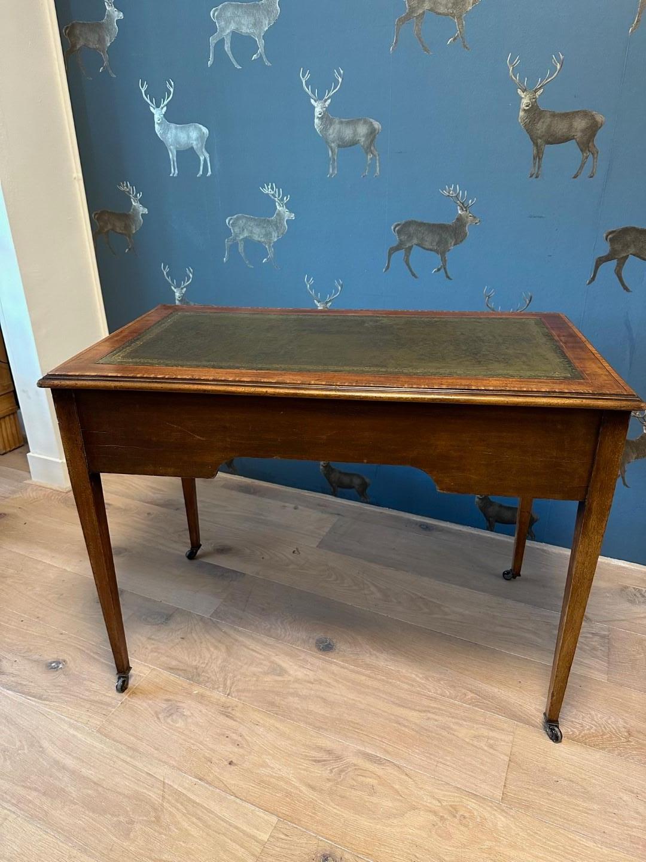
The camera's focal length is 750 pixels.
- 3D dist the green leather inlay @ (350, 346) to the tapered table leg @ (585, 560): 0.60 meters.
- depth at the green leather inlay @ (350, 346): 1.48 meters.
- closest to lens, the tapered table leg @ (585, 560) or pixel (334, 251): The tapered table leg @ (585, 560).
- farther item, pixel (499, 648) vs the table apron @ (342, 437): Pixel (499, 648).
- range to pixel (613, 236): 1.76 meters.
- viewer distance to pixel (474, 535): 2.19 meters.
